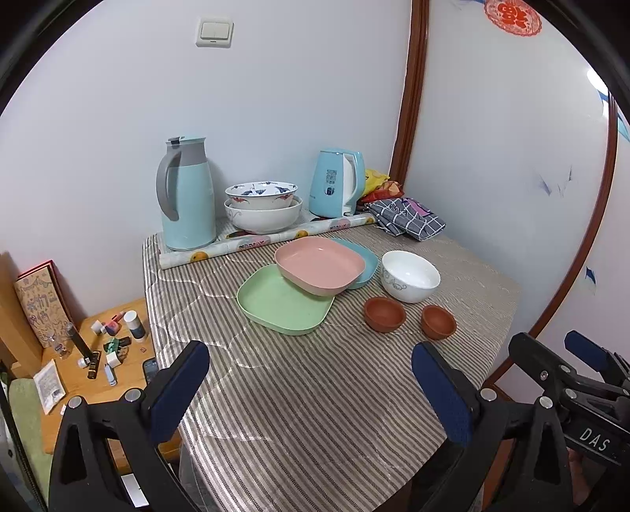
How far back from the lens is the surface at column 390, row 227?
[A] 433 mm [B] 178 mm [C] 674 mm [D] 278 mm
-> [C]
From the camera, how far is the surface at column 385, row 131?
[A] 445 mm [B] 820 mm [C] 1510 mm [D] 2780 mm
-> [B]
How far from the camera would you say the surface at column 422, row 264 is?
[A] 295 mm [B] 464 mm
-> [B]
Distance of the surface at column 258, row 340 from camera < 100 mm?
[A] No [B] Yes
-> [A]
